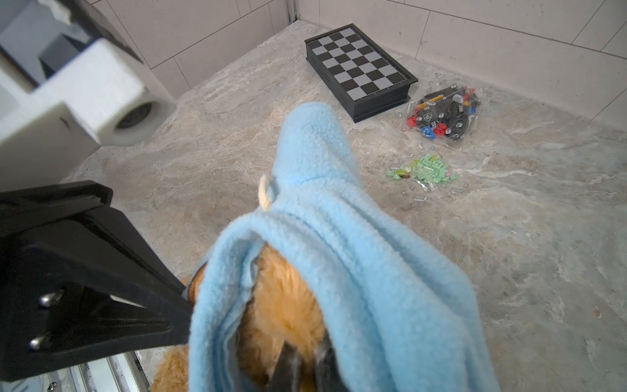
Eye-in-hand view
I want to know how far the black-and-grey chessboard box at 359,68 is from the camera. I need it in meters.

around 0.440 m

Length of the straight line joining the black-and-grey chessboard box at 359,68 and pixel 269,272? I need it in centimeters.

around 47.3 cm

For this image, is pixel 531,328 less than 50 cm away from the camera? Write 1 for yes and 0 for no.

1

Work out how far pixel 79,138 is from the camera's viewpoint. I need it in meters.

around 0.099 m

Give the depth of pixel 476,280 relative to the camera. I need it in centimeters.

around 27.3 cm

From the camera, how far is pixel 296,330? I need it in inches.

around 3.0 in

